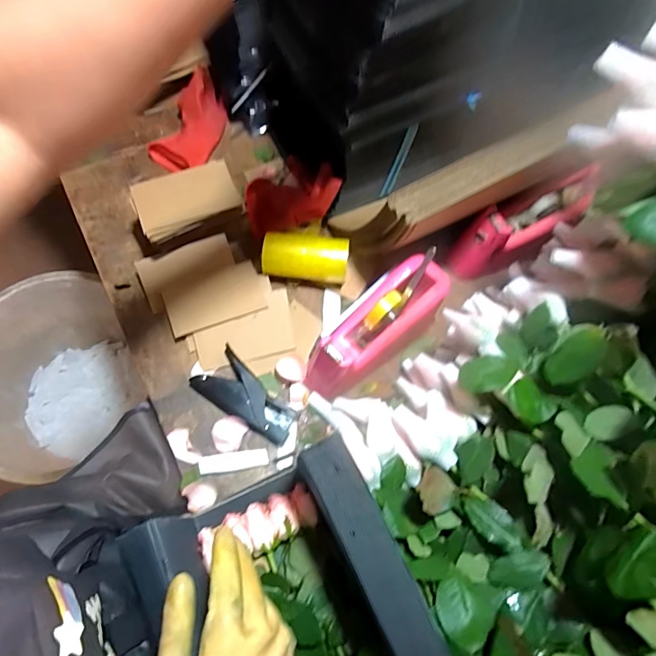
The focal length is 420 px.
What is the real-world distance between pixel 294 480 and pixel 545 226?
481 mm

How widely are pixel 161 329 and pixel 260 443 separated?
0.219 m

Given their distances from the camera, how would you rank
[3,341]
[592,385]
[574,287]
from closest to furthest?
[592,385], [574,287], [3,341]

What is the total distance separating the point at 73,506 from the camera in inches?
17.08

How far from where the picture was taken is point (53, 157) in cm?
25.3

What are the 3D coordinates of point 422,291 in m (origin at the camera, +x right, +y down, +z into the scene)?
(0.112, -0.040, 0.555)

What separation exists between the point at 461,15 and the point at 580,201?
290 millimetres

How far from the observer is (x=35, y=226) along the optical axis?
4.569 ft

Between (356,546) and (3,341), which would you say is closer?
(356,546)

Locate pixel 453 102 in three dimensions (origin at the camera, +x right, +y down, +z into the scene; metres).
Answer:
(0.151, -0.277, 0.594)

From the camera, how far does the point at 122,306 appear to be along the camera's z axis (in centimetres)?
60.0

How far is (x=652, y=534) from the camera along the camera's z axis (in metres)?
0.322

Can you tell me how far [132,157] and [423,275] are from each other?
0.517m

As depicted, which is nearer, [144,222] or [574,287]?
[574,287]

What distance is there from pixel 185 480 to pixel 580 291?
505mm

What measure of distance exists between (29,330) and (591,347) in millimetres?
1331

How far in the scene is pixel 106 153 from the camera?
27.22 inches

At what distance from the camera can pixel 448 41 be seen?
498 mm

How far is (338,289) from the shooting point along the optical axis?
2.095 ft

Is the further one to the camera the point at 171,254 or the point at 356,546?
the point at 171,254

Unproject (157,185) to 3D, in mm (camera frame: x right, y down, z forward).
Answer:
(-243, -194, 586)

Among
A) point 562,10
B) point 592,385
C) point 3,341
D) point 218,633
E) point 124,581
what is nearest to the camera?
point 218,633

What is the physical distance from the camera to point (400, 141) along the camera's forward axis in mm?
623
